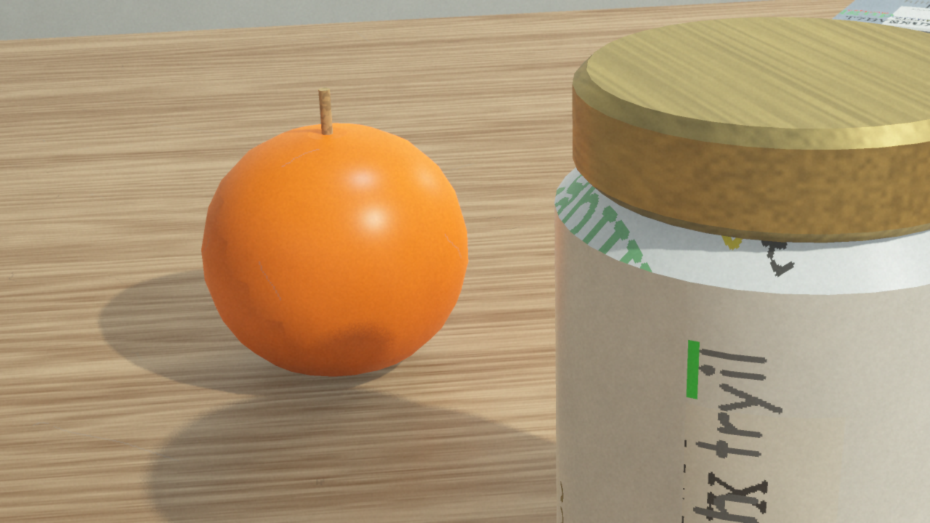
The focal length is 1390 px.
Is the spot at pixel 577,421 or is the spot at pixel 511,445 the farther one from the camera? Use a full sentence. Given the spot at pixel 577,421 and the spot at pixel 511,445, the farther one from the lens is the spot at pixel 511,445.
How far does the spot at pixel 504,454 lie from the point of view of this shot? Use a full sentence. The distance between the lens and the spot at pixel 504,454 is 28.8 centimetres.
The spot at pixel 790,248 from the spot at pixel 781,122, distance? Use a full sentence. The distance separating the spot at pixel 790,248 and the spot at pixel 781,122 is roughly 1.6 centimetres.
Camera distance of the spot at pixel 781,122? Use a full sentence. Looking through the camera, the spot at pixel 781,122 is about 17.1 centimetres away.
